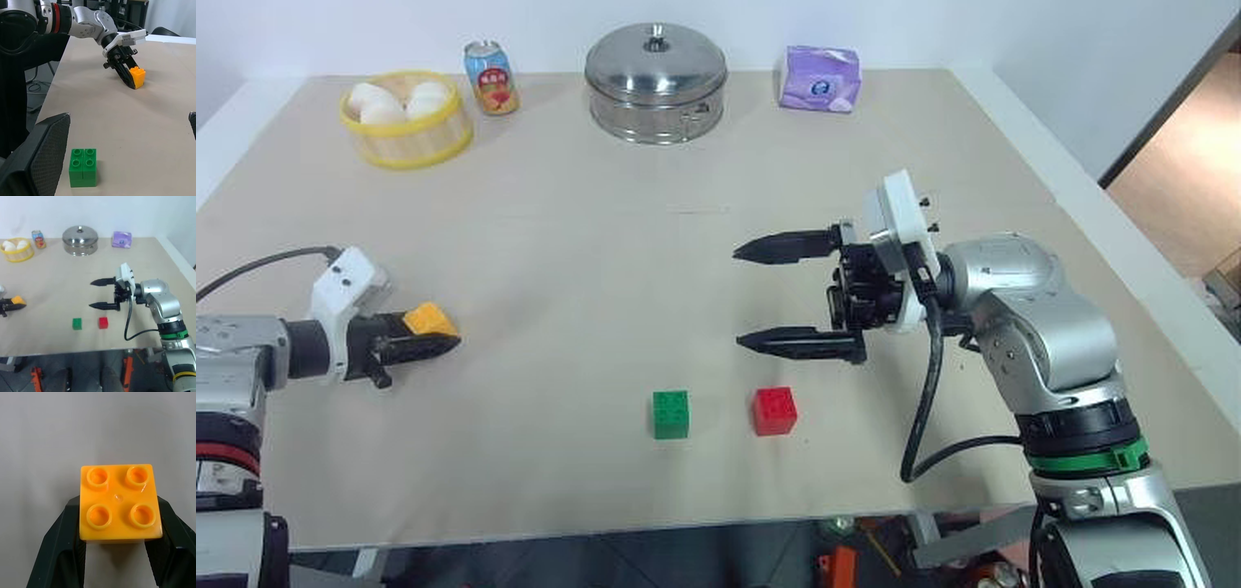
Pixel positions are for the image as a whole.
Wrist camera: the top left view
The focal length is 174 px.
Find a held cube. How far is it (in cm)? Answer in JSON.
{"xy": [137, 77], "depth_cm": 38.8}
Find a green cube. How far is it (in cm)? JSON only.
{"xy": [83, 167], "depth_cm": 18.9}
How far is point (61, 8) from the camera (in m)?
0.35
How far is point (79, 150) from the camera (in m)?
0.20
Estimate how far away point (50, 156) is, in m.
0.07
